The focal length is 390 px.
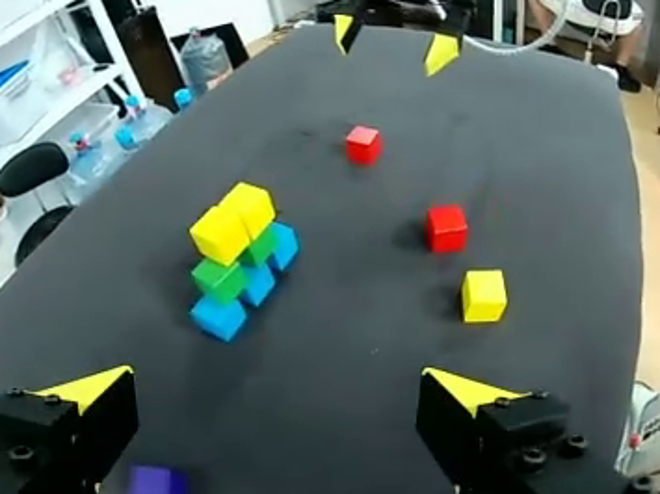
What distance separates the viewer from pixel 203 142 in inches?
20.83

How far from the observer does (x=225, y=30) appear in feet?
6.378

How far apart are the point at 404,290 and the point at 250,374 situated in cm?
14.7

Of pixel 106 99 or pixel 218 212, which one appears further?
pixel 106 99

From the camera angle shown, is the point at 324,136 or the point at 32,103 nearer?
the point at 324,136

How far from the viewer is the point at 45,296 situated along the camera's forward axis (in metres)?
0.378

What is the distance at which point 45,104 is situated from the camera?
1170 millimetres

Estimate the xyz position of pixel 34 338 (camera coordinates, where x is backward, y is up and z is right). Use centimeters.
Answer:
(-33.8, -10.9, -32.6)

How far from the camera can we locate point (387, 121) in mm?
496

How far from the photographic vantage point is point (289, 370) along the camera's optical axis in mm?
301

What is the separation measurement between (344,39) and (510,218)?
242 millimetres

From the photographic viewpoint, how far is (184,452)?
0.854 feet

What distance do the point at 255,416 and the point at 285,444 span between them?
0.108 feet

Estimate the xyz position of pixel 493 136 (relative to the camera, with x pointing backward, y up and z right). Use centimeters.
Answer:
(-45.1, 13.6, 21.0)

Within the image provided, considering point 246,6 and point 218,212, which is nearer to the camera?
point 218,212

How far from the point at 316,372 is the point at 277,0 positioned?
3.103 meters

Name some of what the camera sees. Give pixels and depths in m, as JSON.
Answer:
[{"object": "purple cube", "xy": [157, 485], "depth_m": 0.218}]

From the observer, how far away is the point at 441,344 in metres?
0.298
